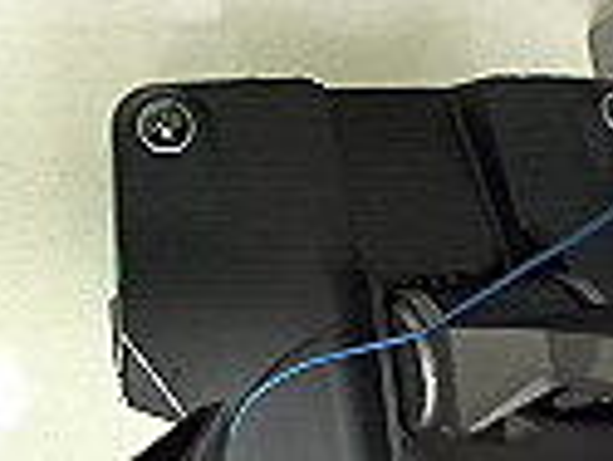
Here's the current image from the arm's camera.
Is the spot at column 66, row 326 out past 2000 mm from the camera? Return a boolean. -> False
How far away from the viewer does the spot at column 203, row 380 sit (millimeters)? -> About 390 mm.
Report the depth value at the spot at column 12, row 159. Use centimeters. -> Estimated at 66.2 cm.
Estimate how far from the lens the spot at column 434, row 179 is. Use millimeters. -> It's about 521 mm away.
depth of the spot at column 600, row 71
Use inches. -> That's 36.5 in.
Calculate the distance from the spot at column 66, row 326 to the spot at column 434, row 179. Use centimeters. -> Somewhere around 55.5 cm.
